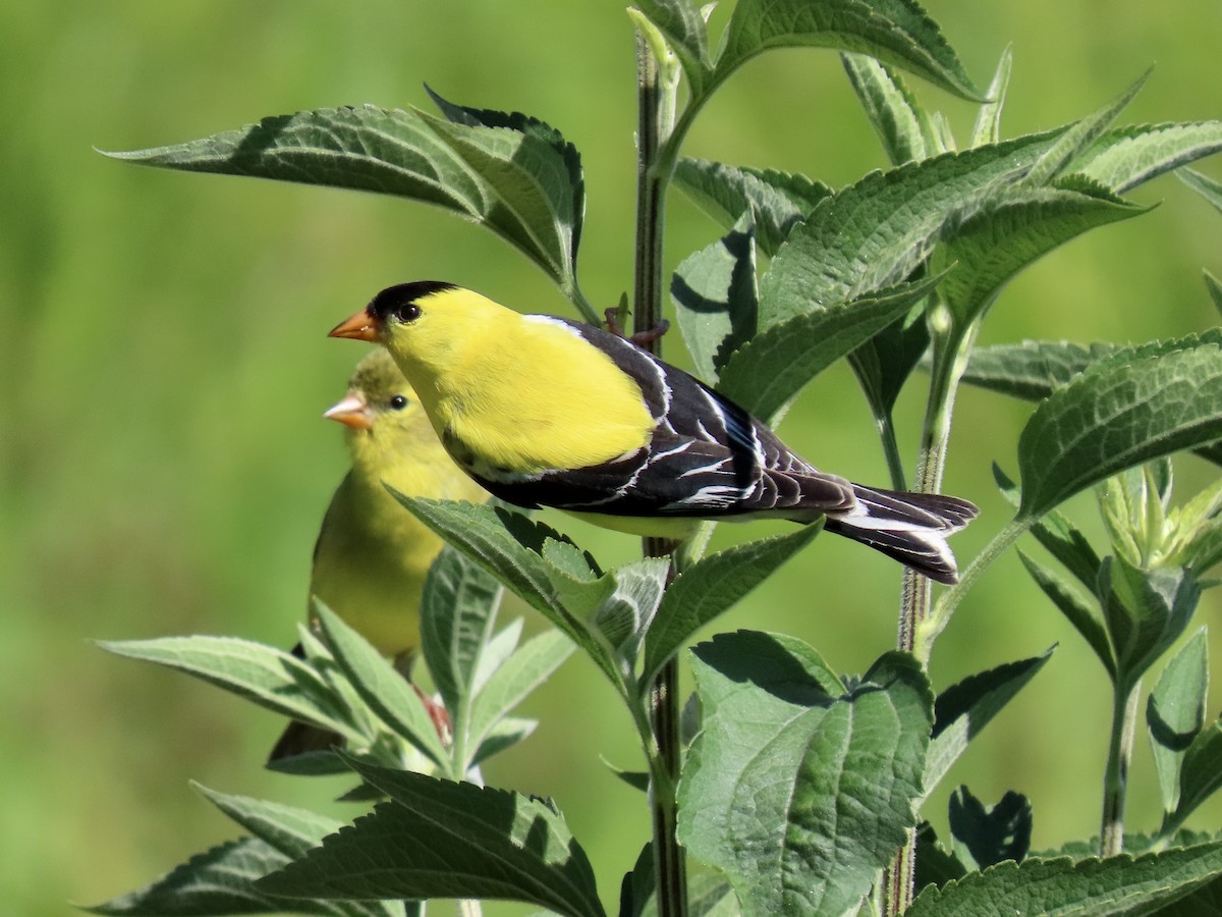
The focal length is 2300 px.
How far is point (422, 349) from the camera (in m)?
0.381
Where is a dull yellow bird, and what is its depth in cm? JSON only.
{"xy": [378, 522], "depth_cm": 48.4}
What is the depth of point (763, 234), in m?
0.269
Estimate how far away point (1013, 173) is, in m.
0.245
